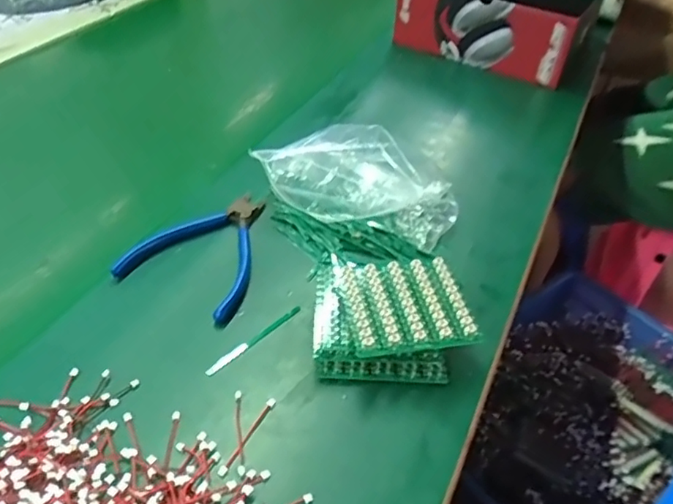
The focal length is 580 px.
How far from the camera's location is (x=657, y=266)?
3.869 ft

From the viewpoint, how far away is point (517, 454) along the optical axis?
785mm

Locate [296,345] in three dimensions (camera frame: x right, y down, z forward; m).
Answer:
(-0.029, 0.067, 0.416)

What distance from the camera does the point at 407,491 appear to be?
1.110 ft

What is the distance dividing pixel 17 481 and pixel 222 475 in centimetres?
11.1

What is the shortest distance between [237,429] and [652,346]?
86.5 centimetres

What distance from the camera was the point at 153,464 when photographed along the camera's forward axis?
338 millimetres

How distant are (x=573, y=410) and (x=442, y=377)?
0.53m

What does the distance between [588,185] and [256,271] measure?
0.81 metres

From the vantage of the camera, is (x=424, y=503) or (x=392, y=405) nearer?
(x=424, y=503)

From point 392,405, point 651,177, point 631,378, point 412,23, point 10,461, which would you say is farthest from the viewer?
point 651,177

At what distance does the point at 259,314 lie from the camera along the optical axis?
439 mm

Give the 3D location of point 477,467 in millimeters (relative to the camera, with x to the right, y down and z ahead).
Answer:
(190, 290, 776)

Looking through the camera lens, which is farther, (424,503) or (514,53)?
(514,53)

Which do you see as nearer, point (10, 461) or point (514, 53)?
point (10, 461)

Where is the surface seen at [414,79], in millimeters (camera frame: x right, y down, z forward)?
(109, -240, 802)

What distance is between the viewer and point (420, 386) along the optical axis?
392 mm

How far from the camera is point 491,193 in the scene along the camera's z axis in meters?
0.58

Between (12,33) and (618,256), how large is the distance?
115.9cm

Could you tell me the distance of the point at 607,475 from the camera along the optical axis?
783mm

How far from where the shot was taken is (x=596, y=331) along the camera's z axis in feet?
3.22

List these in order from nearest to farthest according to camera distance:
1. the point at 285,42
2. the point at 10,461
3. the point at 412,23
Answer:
1. the point at 10,461
2. the point at 412,23
3. the point at 285,42

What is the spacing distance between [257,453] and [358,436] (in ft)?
0.21
